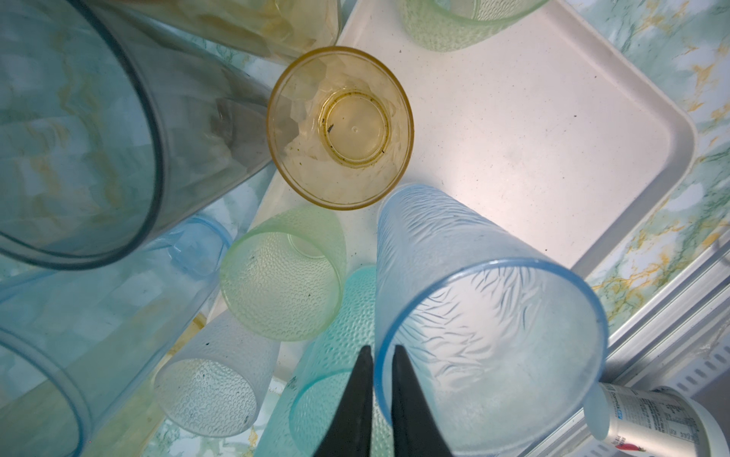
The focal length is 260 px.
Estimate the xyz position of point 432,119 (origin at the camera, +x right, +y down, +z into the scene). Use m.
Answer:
(0.040, -0.067, 0.198)

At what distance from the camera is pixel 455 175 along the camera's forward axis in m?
0.210

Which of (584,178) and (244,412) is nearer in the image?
(244,412)

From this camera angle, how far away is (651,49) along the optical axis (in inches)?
7.25

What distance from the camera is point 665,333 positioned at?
257 mm

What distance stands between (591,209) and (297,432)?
0.263 meters

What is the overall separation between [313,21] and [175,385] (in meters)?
0.230

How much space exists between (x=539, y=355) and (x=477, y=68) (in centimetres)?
17.3

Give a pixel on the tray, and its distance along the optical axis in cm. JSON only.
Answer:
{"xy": [534, 118], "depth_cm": 19.6}

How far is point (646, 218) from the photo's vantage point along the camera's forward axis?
0.729 ft

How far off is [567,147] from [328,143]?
0.616 ft

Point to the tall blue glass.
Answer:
[473, 316]

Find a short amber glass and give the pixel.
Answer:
(339,126)

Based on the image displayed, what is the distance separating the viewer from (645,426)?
22.7 cm

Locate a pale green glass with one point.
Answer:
[284, 272]

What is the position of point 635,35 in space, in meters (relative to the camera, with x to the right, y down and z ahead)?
(0.182, -0.118, 0.182)

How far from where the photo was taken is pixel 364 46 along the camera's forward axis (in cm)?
18.4

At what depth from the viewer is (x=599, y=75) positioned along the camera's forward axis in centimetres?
18.7

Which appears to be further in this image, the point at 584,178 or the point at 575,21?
the point at 584,178

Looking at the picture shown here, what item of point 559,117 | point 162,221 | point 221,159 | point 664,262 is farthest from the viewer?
point 664,262

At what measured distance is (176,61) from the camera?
0.083 m
